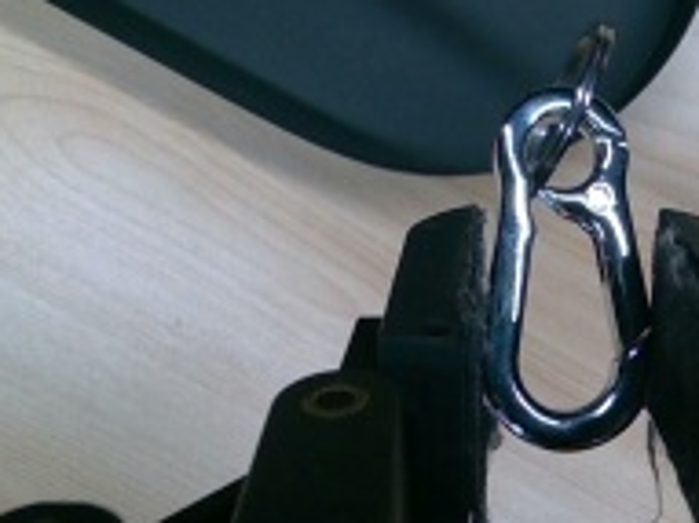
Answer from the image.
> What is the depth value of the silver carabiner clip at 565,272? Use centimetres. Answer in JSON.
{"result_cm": 24.3}
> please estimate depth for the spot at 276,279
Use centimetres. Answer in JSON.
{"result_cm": 25.6}
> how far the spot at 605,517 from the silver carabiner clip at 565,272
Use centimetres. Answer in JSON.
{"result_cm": 8.1}
